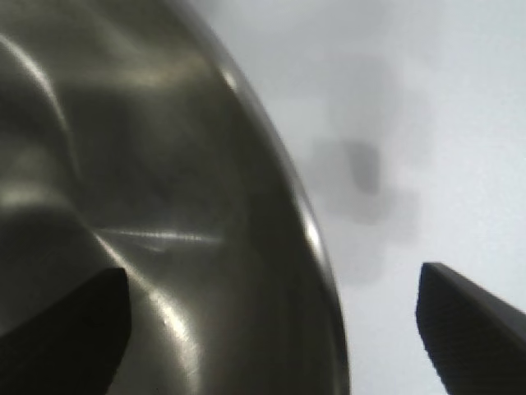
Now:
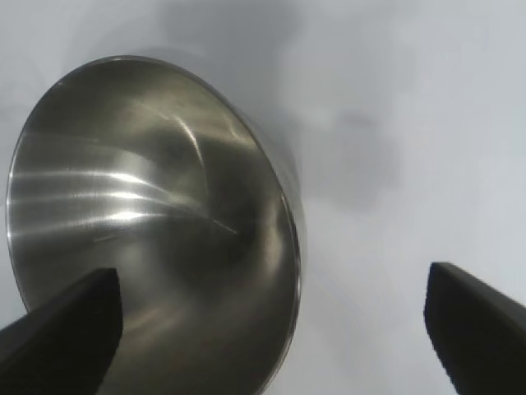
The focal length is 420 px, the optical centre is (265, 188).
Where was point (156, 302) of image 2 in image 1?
out of view
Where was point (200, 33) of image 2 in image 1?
out of view
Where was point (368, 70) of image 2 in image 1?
out of view
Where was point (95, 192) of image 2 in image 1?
out of view
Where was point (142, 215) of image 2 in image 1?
out of view
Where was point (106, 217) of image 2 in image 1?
out of view
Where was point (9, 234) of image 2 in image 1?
out of view
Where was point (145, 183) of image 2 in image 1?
out of view
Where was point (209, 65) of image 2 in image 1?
out of view
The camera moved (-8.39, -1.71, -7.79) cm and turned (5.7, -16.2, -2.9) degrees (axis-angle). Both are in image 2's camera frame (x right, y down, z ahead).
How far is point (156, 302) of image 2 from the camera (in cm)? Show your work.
Same point in image 1: out of view, so can't triangulate
Depth by eye ≈ 27.9 cm
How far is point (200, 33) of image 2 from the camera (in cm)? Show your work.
Same point in image 1: out of view, so can't triangulate
Depth by eye ≈ 29.4 cm
